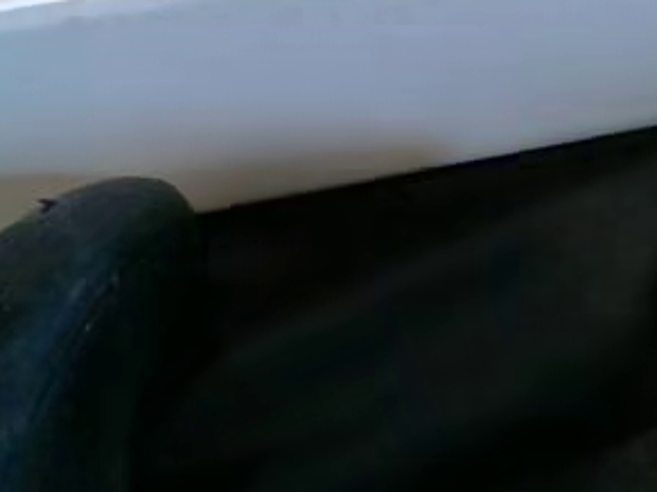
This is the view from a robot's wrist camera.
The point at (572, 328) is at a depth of 0.097 metres.
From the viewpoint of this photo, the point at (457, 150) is 0.105 metres away.
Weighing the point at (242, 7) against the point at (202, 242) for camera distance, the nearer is the point at (242, 7).
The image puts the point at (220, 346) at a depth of 0.097 metres.
